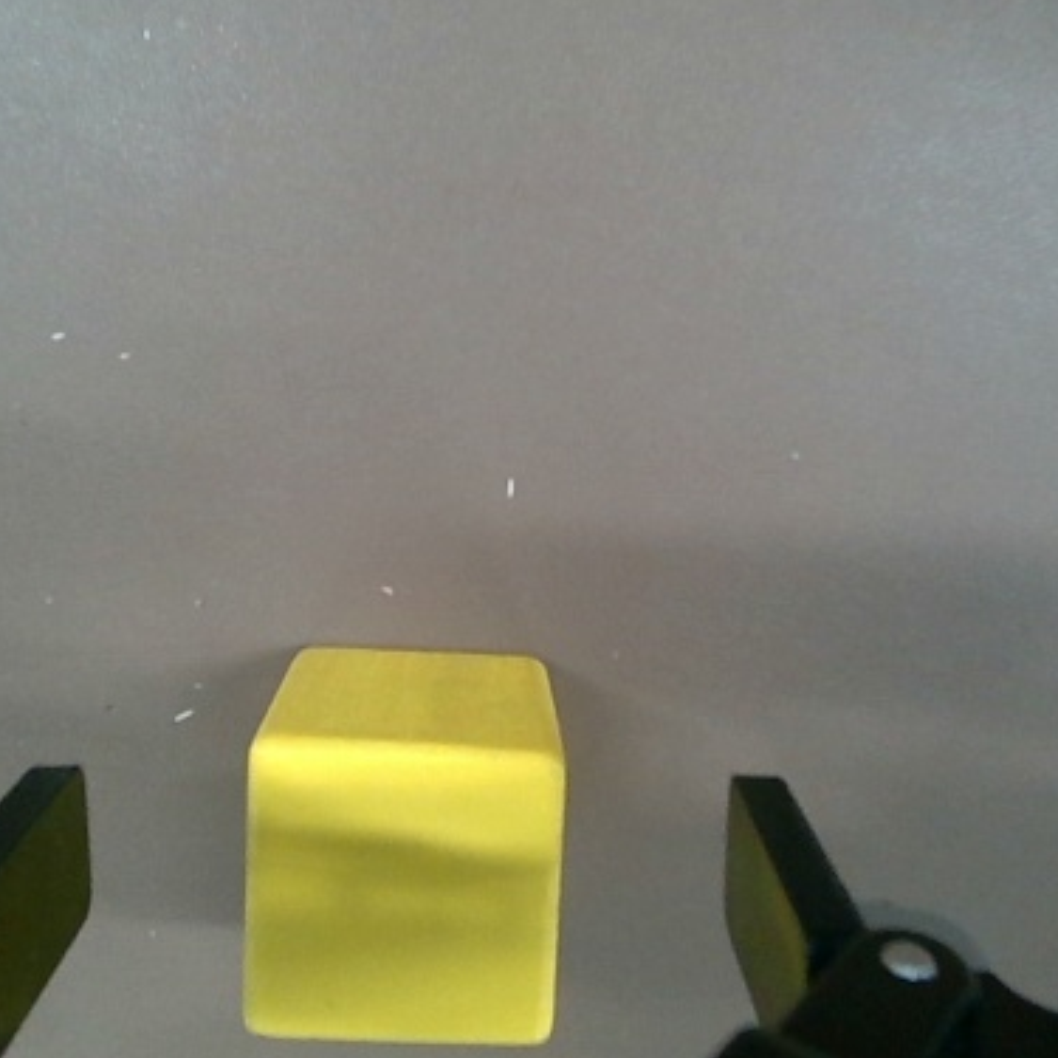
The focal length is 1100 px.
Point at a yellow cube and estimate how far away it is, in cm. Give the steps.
Position in the image: (404, 850)
Opposite edges: (249, 840), (560, 850)
Size in pixels = sqrt((560 - 249)^2 + (850 - 840)^2) = 311 px
True size: about 4.7 cm
Distance from the camera = focal length * true size / size in pixels = 1100 * 4.7 / 311 = 16.6 cm
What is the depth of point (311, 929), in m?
0.166
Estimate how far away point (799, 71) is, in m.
0.206
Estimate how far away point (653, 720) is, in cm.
21.8
